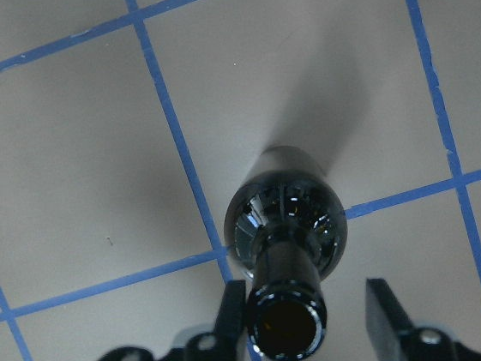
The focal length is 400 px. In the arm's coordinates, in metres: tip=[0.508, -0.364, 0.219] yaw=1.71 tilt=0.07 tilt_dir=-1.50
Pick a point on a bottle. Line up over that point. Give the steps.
Bottle: at (285, 219)
Where the gripper would land: (306, 301)
Offset right in the picture ≈ -0.010 m
Offset up in the picture ≈ 0.020 m
Picture right, in the arm's axes = (cos(yaw), sin(yaw)) = (cos(1.71), sin(1.71)) = (-0.139, 0.990)
Picture up, in the arm's axes = (-sin(yaw), cos(yaw)) = (-0.990, -0.139)
Move = offset right × picture right + offset up × picture up = -0.010 × (-0.139, 0.990) + 0.020 × (-0.990, -0.139) = (-0.018, -0.013) m
Goal = tip + move = (0.508, -0.364) + (-0.018, -0.013) = (0.490, -0.377) m
Distance to move = √((-0.018)² + (-0.013)²) = 0.022 m
Lined up already (within 0.02 m)? 0.022 ≥ 0.02, so no
